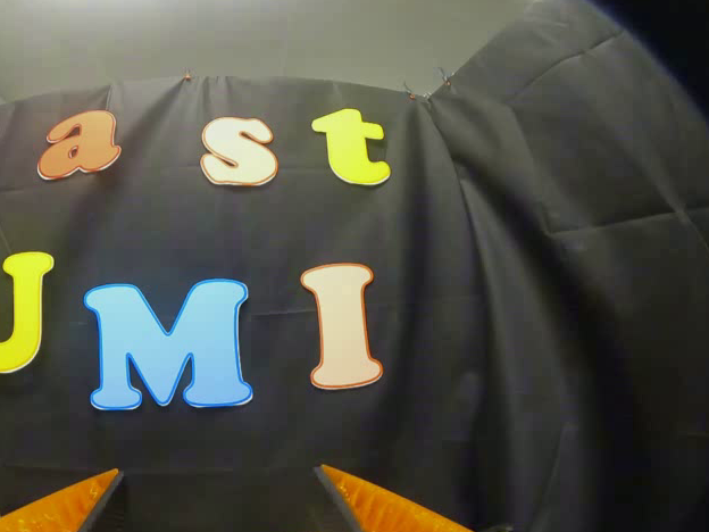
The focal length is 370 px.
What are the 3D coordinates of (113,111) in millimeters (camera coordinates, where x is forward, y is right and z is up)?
(763, -595, 521)

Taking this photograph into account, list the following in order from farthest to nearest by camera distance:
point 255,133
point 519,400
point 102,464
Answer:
1. point 255,133
2. point 519,400
3. point 102,464

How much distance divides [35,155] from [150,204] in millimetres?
384

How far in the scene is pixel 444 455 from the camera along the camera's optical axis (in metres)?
0.726

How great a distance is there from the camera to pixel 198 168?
795 millimetres

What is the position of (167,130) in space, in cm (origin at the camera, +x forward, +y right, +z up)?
(80.5, -44.2, 42.4)

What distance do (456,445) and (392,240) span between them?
0.566m

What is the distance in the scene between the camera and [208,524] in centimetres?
55.3

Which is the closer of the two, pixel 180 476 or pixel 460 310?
pixel 180 476

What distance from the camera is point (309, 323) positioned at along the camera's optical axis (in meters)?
0.770

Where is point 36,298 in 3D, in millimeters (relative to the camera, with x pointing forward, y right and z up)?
(539, -644, -55)

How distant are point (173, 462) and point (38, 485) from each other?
34.3 centimetres

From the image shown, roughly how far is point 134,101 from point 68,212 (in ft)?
1.438

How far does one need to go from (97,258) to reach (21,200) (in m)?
0.288

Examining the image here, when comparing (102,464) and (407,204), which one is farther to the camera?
(407,204)

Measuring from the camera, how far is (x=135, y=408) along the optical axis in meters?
0.571

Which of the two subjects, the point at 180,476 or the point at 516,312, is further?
the point at 516,312

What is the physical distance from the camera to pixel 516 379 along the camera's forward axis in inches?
28.73

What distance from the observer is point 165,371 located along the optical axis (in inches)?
24.31

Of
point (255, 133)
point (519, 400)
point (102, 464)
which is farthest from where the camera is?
point (255, 133)

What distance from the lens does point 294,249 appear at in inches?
32.10

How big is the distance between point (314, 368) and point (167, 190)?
56.3 centimetres

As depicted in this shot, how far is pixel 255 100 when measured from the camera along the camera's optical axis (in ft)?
3.172
